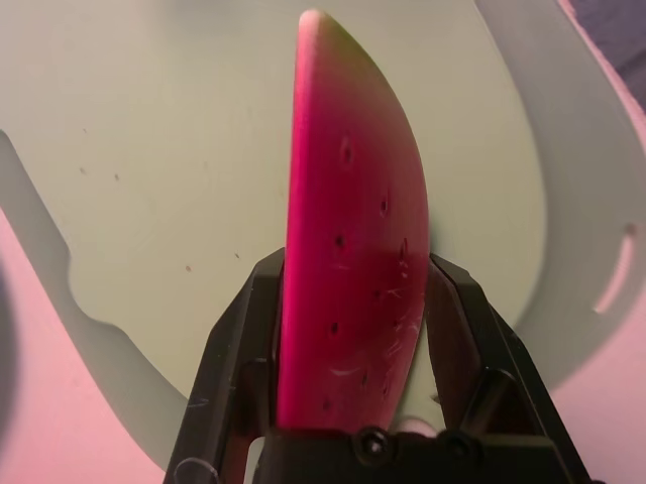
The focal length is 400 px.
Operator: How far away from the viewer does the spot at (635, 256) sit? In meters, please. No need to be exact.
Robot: 0.12
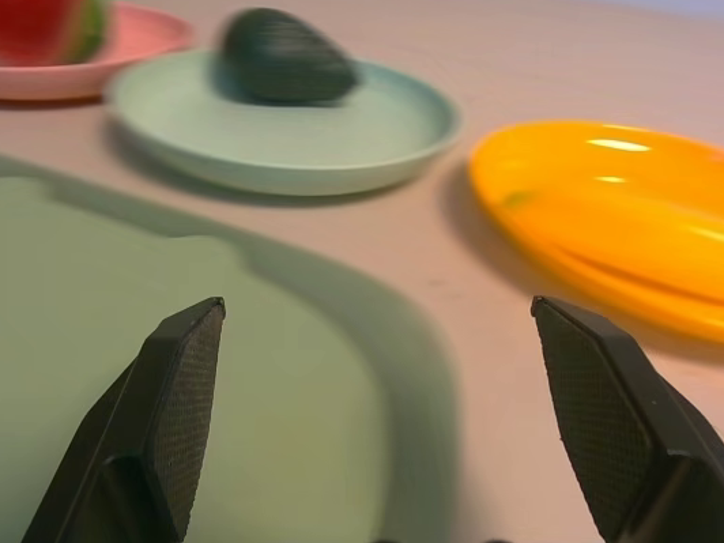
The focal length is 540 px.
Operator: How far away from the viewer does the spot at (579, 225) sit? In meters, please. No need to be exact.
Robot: 0.22
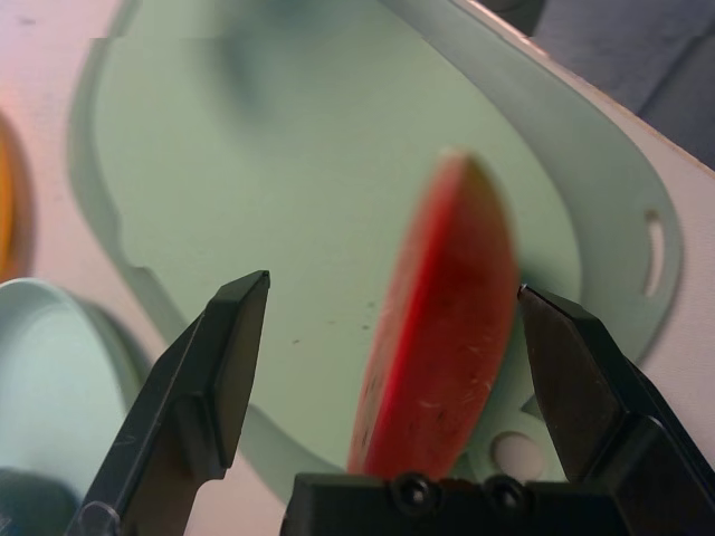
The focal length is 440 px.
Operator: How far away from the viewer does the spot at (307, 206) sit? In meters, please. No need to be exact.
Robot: 0.21
